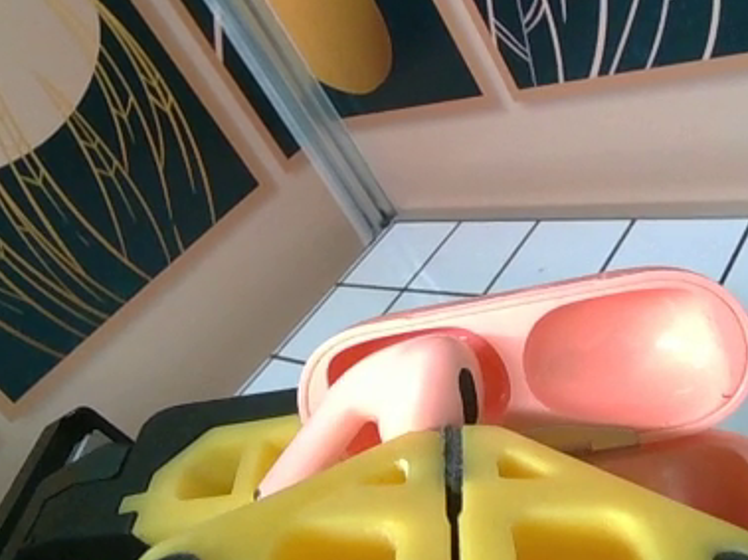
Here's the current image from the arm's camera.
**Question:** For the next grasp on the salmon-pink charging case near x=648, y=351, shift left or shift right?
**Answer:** right

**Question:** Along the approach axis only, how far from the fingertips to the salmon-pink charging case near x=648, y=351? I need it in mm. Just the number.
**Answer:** 12

